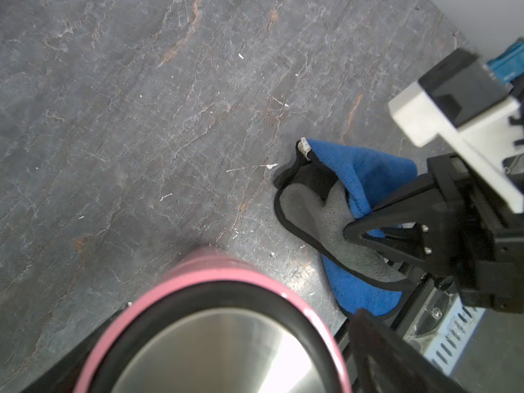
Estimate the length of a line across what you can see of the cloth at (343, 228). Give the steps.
Real size ≈ 18.0 cm
Opposite edges: (341, 308), (347, 146)
Size in pixels = √((347 − 341)² + (308 − 146)²) = 162 px
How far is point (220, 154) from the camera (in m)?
0.291
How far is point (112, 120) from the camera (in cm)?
27.8
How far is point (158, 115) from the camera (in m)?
0.287
